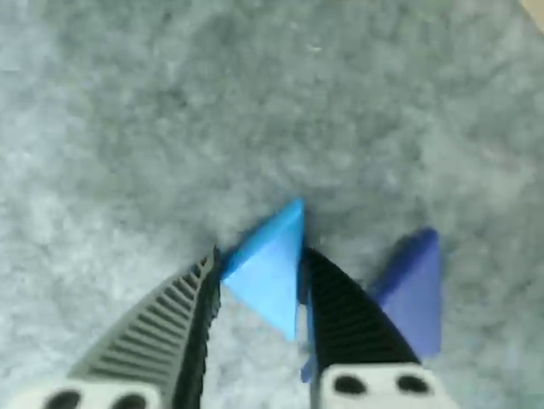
Checking: how far is the light blue triangle at x=270, y=260 from point x=98, y=304? In cm, please. Just the number.
=> 6.0
does point x=395, y=214 exceed 7cm in distance from the camera
=> Yes.
Estimate how far from the lens point x=98, y=304 is. In cm, please. Just the number.
=> 12.5
Distance of the light blue triangle at x=270, y=260 from the lens? In cm, please. Just the number.
=> 11.1
Can you tell how far point x=349, y=141 is from the camera? In cm, please. Just the number.
=> 10.4
I wonder if point x=35, y=68 is further away from the camera than point x=461, y=265.
=> No.
Depth estimate for point x=19, y=241, please. In cm, please. Just the number.
=> 11.5
Depth of point x=292, y=85 from the viewer? In cm, please. Just the number.
=> 9.7
